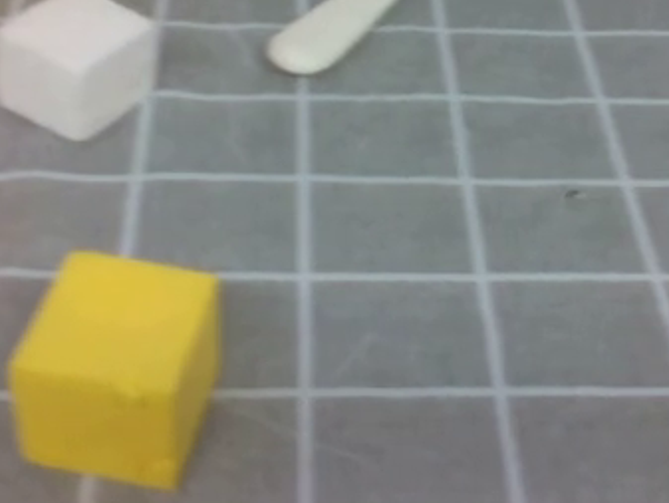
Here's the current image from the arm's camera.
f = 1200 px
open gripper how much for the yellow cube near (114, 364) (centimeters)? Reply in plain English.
The yellow cube near (114, 364) has a width of 4.4 centimeters.
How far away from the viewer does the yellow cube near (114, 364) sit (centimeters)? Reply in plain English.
The distance from the camera to the yellow cube near (114, 364) comes out to 24.6 centimeters.
